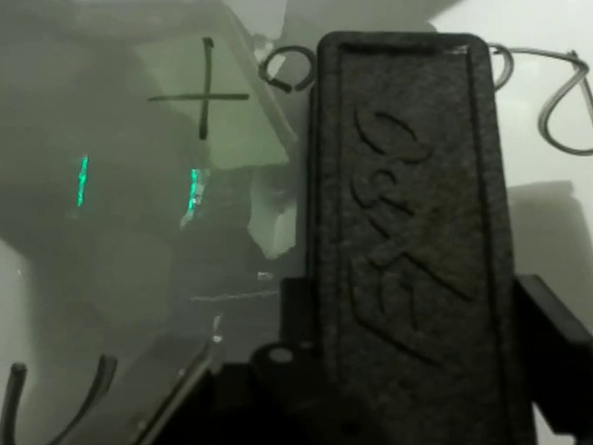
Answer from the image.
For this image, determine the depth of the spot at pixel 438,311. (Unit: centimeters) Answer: 14.9 centimeters
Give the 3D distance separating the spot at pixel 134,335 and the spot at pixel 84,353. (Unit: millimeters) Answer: 15 millimeters
